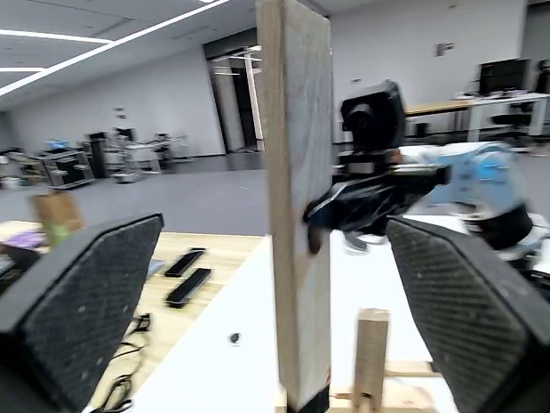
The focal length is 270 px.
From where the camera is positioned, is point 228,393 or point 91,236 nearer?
point 91,236

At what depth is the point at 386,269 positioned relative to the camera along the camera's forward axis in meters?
0.735

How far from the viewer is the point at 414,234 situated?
80 millimetres

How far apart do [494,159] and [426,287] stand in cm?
29.9

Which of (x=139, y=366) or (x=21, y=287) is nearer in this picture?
(x=21, y=287)

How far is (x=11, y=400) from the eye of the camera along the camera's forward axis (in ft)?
0.196

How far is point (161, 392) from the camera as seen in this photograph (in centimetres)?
49.0

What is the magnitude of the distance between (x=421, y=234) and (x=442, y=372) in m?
0.035

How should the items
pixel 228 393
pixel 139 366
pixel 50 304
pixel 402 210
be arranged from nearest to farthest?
pixel 50 304 < pixel 402 210 < pixel 228 393 < pixel 139 366

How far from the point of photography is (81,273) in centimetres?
7.4

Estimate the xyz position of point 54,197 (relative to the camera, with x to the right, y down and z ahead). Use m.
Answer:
(-0.921, -0.038, 1.125)

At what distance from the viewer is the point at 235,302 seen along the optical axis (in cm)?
69.9

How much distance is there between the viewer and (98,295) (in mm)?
78

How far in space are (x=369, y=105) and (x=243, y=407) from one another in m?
0.494

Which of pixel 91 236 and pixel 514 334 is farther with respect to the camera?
pixel 91 236

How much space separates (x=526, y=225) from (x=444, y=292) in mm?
342

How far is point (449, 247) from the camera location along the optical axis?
66 mm

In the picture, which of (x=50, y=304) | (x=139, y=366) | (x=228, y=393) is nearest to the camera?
(x=50, y=304)

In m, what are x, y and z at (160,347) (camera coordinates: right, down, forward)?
(-0.262, 0.322, 0.606)

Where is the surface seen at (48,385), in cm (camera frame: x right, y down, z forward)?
(-5.8, 4.6, 6.6)

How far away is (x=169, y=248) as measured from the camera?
3.508ft

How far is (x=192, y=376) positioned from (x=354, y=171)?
0.506m
